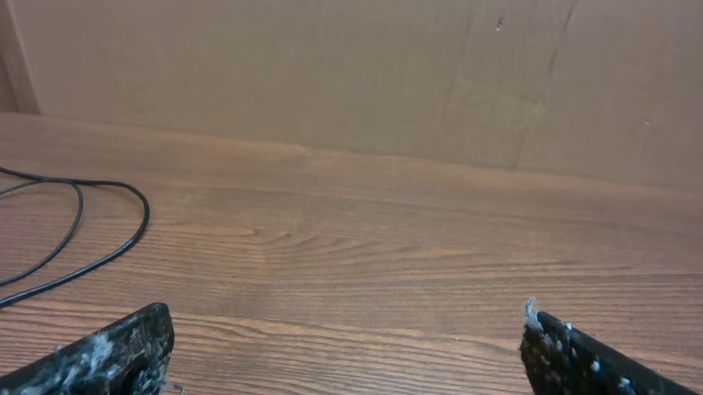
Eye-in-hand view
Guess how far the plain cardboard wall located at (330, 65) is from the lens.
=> 56.2 centimetres
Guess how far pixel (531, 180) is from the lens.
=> 60.4 centimetres
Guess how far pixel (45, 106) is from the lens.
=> 60.0 centimetres
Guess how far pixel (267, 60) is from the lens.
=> 55.9 centimetres
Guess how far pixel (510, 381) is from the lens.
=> 27.3 centimetres
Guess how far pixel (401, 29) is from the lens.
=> 53.6 centimetres
